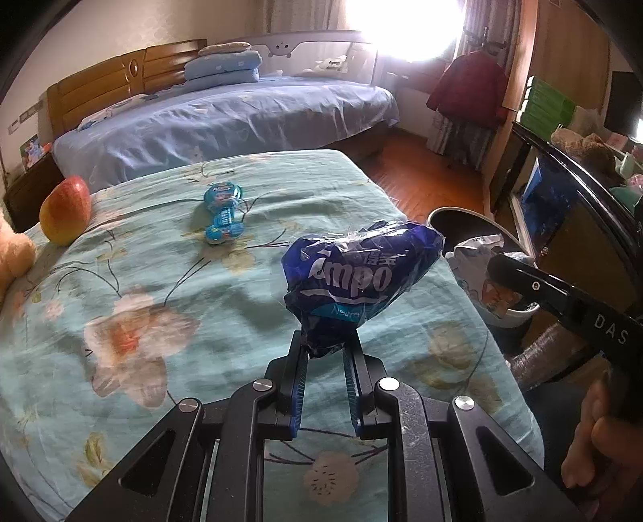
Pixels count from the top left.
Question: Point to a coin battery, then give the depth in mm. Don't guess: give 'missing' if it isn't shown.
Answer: missing

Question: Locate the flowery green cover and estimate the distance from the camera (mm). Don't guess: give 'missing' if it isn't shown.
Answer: (169, 305), 159 mm

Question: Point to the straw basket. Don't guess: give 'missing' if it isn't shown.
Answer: missing

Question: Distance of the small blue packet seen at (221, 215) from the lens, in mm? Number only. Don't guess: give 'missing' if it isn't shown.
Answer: 220

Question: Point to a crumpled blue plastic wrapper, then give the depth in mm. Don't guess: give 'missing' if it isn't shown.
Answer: (358, 281), 103 mm

